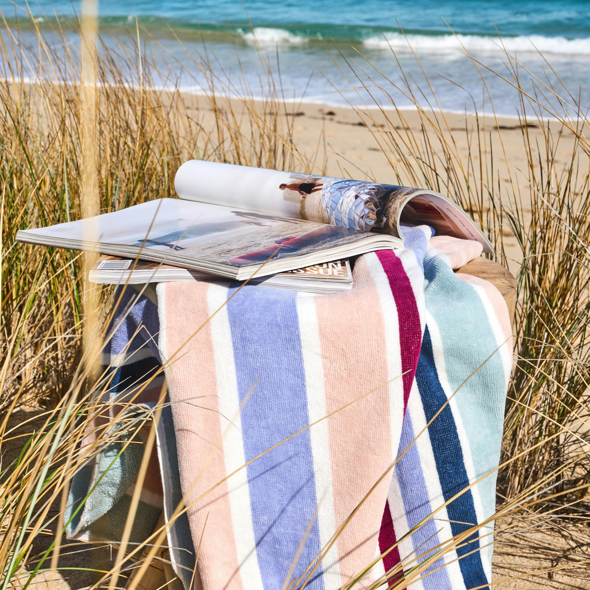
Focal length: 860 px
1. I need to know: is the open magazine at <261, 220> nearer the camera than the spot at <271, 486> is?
no
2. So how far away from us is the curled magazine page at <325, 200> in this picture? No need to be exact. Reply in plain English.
I'd estimate 87 centimeters.
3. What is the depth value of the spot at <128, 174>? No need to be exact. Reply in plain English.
I'd estimate 125 centimeters.
